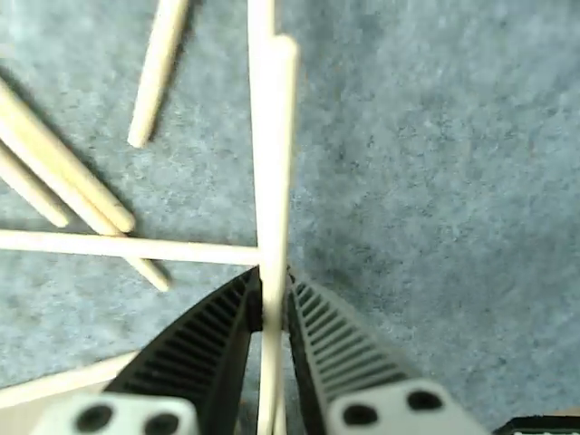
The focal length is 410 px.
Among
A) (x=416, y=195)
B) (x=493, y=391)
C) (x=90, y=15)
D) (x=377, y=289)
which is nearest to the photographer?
(x=90, y=15)

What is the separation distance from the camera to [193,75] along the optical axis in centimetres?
10.4

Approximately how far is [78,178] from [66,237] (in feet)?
0.072

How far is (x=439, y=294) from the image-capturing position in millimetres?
153

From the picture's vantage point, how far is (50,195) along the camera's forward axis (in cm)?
11.9

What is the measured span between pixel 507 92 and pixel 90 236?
0.127 m

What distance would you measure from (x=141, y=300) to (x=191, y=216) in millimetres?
41

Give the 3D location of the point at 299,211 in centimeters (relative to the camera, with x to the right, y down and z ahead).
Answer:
(0.3, -0.2, 12.9)

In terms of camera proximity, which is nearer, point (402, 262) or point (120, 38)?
point (120, 38)

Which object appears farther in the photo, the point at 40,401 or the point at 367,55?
the point at 40,401

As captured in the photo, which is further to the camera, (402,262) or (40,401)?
(40,401)

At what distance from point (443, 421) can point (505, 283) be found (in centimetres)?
9.8

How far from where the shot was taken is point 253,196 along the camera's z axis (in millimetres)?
124

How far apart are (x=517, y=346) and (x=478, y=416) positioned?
0.049m

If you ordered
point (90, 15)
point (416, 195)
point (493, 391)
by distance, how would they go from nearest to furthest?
point (90, 15) < point (416, 195) < point (493, 391)

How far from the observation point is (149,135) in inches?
4.42

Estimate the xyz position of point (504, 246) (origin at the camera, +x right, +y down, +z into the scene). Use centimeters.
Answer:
(7.4, 1.0, 14.2)

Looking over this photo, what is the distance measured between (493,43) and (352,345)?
0.273 feet

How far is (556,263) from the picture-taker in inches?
5.81

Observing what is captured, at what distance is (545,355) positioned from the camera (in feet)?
0.577

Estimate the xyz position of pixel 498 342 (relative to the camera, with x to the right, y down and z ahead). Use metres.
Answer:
(0.086, 0.052, 0.170)

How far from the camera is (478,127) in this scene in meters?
0.117

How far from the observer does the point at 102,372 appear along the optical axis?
0.157 metres
